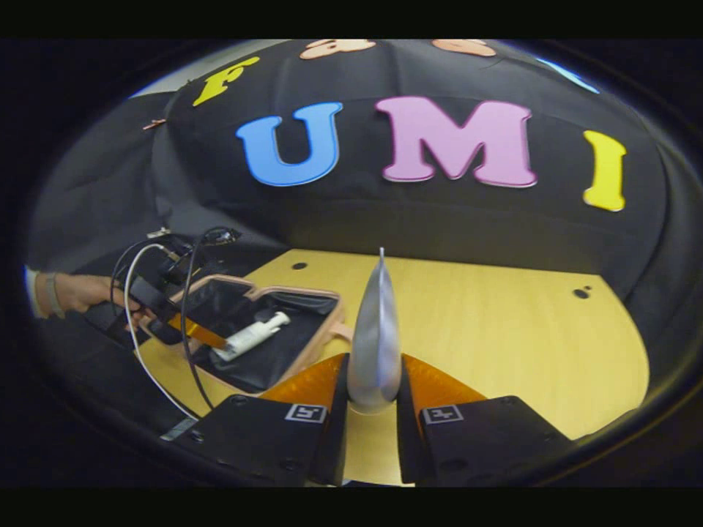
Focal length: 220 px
From where the picture was taken, pixel column 359, row 274 is about 63.7 centimetres away.
Of pixel column 522, row 323 and pixel column 360, row 204, the camera is closer to pixel column 522, row 323.
The actual distance between pixel column 481, row 395 and pixel column 343, row 293 is close to 50.3 centimetres.
